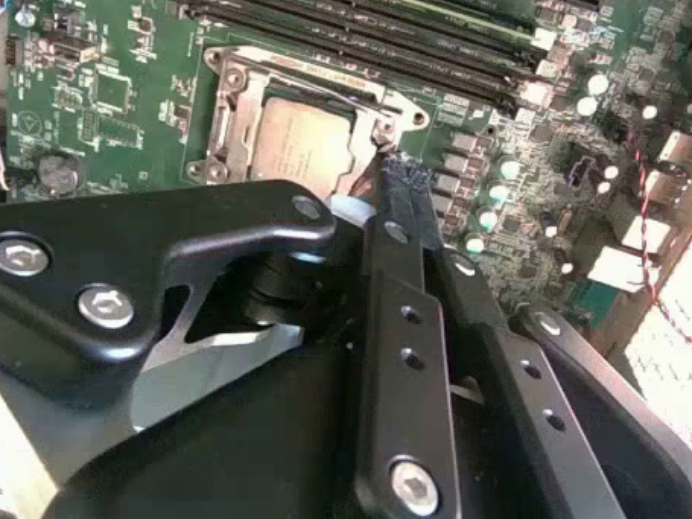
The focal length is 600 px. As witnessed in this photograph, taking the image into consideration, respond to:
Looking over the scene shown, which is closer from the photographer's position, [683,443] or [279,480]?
[279,480]

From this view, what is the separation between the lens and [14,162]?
21.4 cm

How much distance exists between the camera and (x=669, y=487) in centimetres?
9.1

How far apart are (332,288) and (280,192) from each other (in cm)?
2.1

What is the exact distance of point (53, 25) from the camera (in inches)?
7.42

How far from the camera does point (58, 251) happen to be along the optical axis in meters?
0.08

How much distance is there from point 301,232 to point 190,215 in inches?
0.80

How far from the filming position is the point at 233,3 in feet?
0.59

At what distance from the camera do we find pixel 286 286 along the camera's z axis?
0.362 feet

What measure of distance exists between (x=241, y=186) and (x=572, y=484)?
7.2 centimetres

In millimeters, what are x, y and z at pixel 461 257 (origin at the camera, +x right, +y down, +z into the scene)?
(25, 0, 129)

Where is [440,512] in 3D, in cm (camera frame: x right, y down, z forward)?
(1.0, 2.6, 6.3)

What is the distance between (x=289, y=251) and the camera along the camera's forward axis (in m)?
0.11

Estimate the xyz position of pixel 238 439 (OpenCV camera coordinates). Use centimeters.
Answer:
(-1.2, 2.0, 6.9)

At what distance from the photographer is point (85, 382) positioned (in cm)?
7.0

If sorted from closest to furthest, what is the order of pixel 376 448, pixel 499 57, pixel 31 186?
pixel 376 448, pixel 499 57, pixel 31 186

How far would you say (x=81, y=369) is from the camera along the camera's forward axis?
6.8 centimetres

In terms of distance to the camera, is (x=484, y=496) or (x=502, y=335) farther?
(x=502, y=335)

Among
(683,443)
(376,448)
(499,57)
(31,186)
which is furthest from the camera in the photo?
(31,186)

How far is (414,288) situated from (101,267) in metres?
0.05

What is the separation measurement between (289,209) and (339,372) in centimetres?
3.6

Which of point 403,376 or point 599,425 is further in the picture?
point 599,425

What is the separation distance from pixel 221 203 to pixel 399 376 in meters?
0.04
